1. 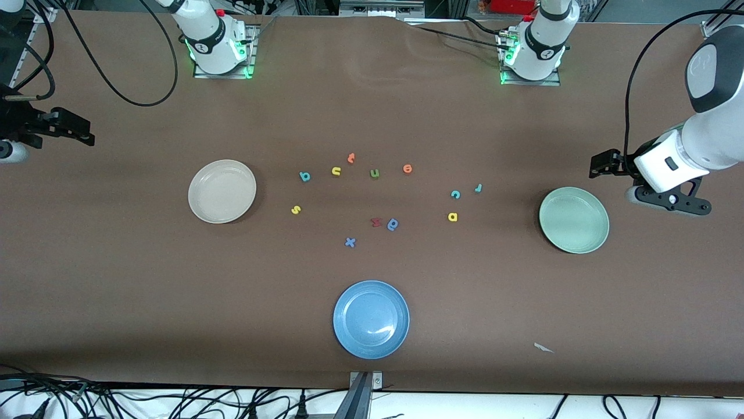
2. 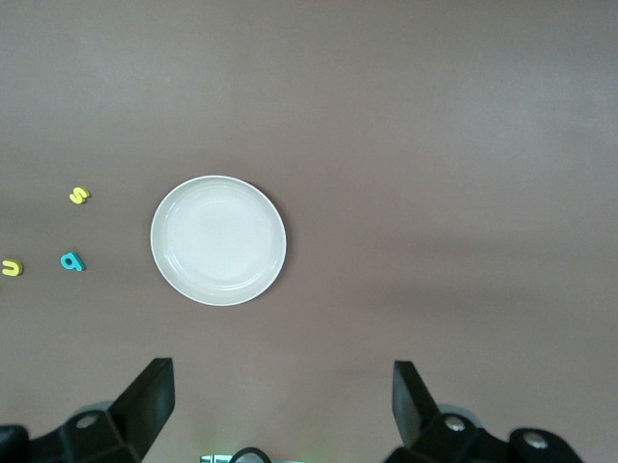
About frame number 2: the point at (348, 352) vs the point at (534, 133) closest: The point at (534, 133)
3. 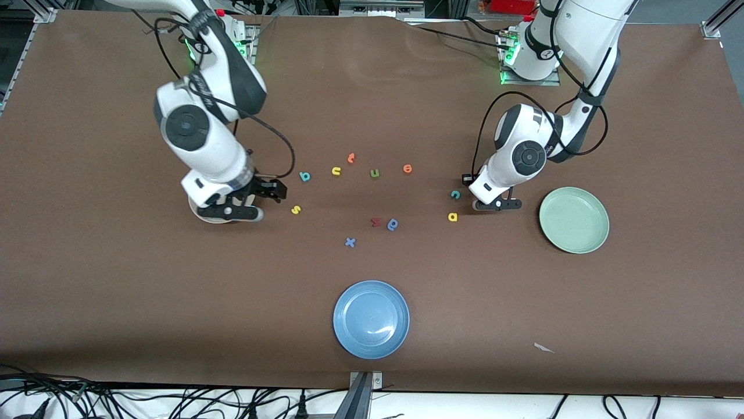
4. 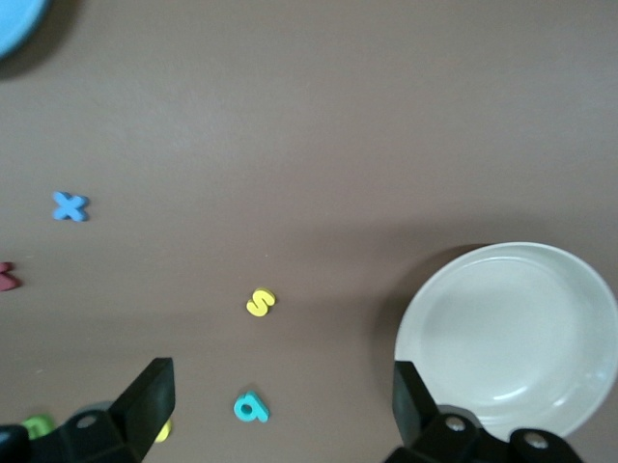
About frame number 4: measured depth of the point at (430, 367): 346 mm
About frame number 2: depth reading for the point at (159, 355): 622 mm
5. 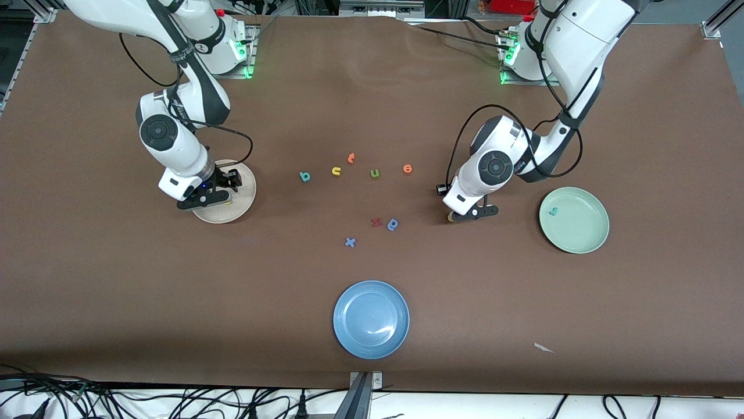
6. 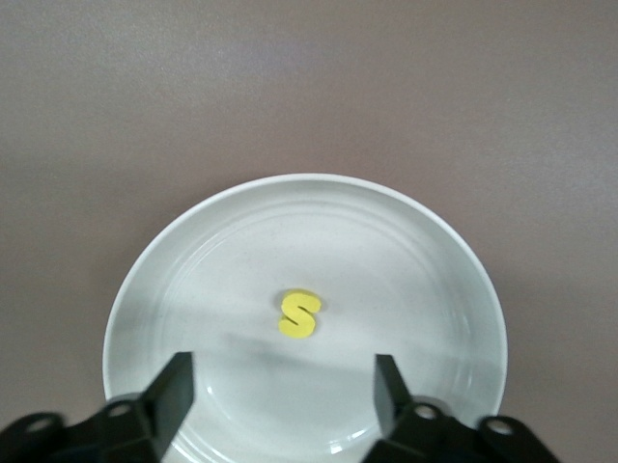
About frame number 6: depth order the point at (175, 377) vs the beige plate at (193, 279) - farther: The beige plate at (193, 279)
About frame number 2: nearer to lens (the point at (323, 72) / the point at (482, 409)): The point at (323, 72)
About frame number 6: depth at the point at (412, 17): 179 mm
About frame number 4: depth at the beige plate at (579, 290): 325 mm
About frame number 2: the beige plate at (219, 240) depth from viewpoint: 569 mm
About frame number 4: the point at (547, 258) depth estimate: 317 mm
